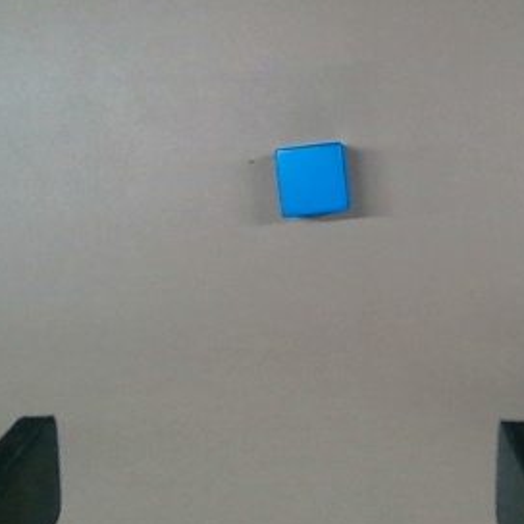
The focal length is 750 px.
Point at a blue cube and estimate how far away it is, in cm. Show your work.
Pixel: (313, 180)
Opposite edges: (308, 146), (316, 216)
Apparent span = √((316 − 308)² + (216 − 146)²) = 70 px
Real span ≈ 5.1 cm
Distance = focal length × real span / apparent span = 750 × 5.1 / 70 = 54.6 cm
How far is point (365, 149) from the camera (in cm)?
58.4
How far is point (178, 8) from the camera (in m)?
0.59
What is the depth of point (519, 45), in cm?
57.8
